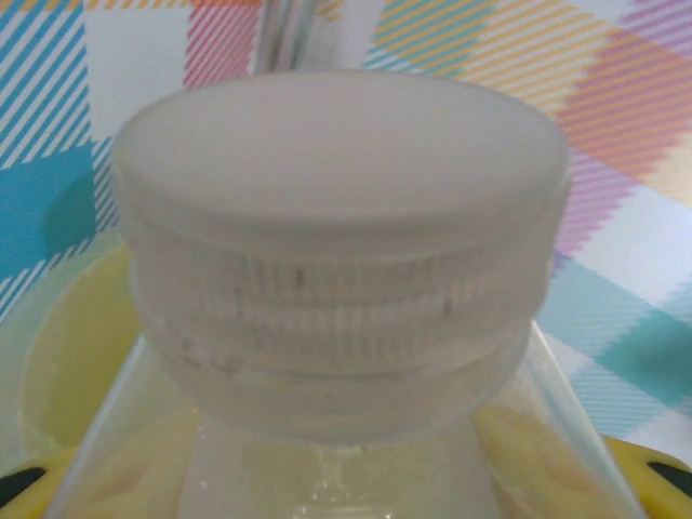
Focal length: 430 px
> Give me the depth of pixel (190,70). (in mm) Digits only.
341
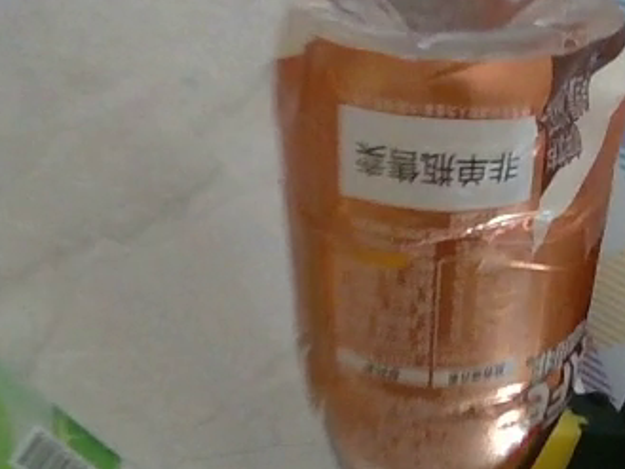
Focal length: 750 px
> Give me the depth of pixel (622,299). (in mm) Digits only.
693
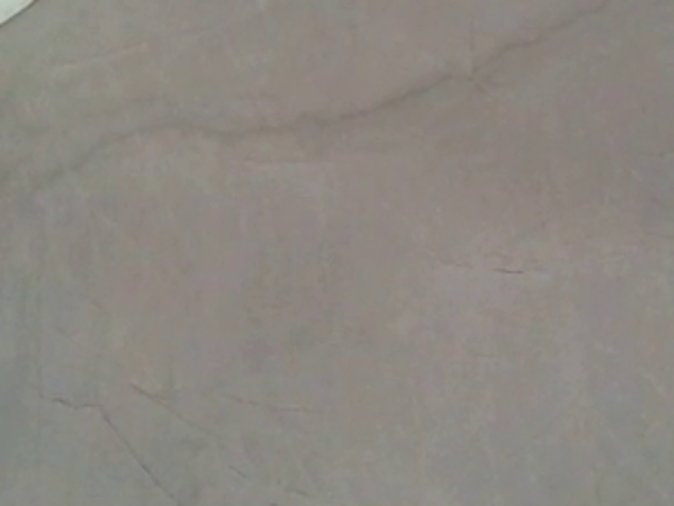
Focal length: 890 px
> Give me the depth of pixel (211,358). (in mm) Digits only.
330
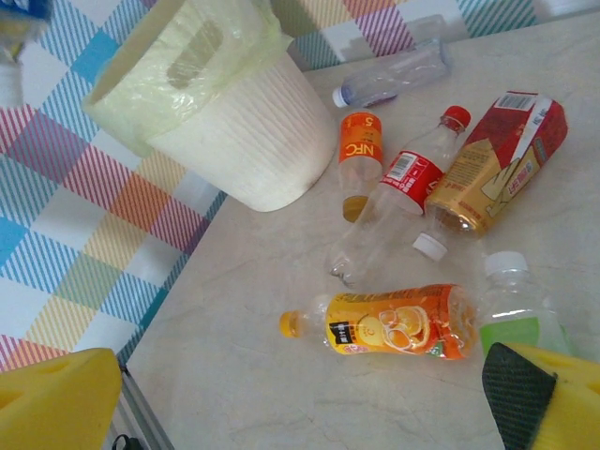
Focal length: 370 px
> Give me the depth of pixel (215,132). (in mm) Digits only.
474
